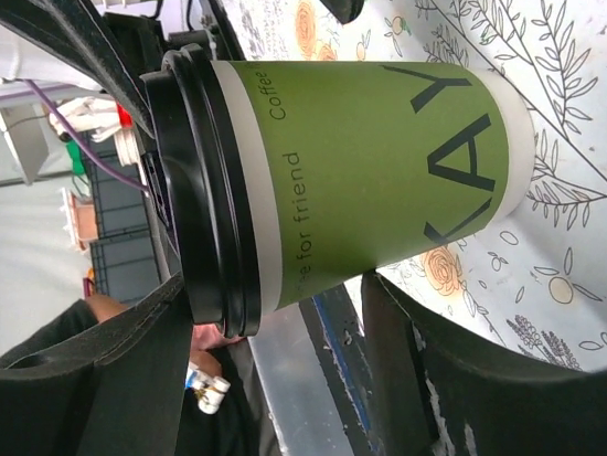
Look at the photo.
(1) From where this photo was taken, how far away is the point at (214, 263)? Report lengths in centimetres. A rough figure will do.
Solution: Roughly 11 cm.
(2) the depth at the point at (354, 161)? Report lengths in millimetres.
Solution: Roughly 116 mm.
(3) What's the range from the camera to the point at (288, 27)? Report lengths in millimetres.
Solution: Roughly 321 mm.
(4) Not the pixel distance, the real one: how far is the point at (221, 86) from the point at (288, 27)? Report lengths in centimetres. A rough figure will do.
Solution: Roughly 24 cm.
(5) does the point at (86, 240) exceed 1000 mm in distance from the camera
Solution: Yes.
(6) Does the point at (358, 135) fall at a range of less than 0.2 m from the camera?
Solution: Yes.
